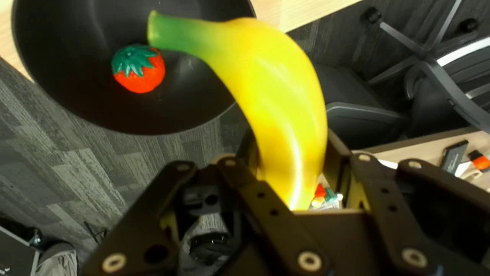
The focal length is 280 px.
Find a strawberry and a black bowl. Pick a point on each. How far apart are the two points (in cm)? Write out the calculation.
Strawberry: at (138, 66), depth ≈ 26.6 cm
Black bowl: at (72, 33), depth ≈ 24.3 cm
Difference across the image ≈ 5.4 cm
Depth difference = 26.6 - 24.3 = 2.3 cm
Total distance = √(difference across the image² + depth difference²) = √(5.4² + 2.3²) = 5.9 cm
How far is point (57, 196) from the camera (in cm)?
156.2
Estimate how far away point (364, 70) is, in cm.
136.7
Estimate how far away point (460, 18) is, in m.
1.235
